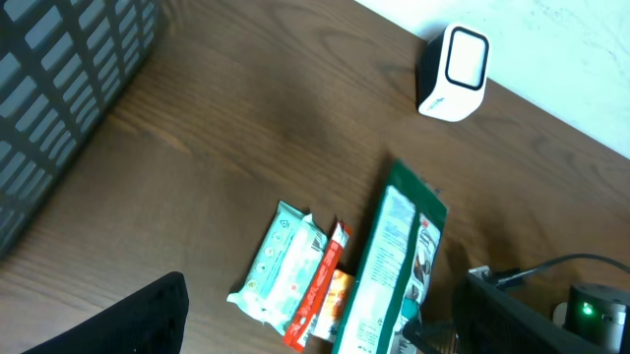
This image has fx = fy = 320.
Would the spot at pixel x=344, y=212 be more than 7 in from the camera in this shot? yes
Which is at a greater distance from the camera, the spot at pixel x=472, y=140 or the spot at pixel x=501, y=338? the spot at pixel x=472, y=140
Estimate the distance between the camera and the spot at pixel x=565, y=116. 25.1 in
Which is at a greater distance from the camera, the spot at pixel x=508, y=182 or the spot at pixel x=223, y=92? the spot at pixel x=508, y=182
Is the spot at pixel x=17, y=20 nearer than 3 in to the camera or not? no
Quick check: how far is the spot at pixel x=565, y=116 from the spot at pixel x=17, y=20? 31.8 in
